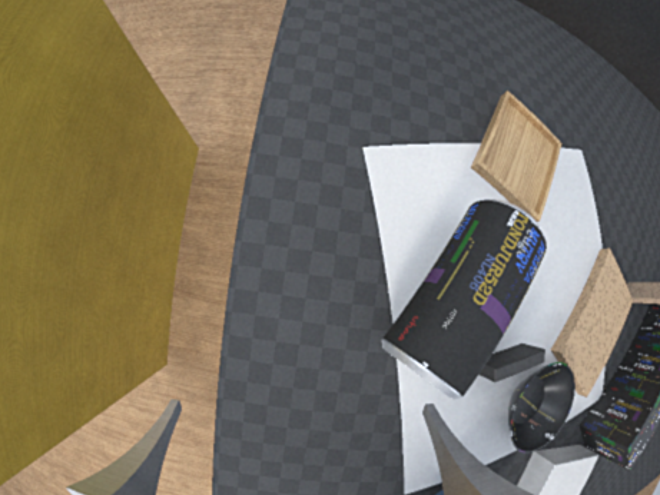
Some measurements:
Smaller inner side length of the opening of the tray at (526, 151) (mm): 71
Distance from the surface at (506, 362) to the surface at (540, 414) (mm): 106
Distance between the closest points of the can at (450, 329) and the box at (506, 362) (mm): 22
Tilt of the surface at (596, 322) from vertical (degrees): 90
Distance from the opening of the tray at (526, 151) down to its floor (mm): 8
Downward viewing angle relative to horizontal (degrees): 80
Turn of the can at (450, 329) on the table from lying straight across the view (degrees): 53
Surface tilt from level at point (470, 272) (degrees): 43
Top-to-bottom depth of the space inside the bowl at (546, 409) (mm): 26
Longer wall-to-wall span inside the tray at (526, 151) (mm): 92
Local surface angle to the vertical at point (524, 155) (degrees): 90
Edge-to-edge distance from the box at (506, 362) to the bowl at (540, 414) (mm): 6
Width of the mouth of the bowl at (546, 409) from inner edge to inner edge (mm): 83
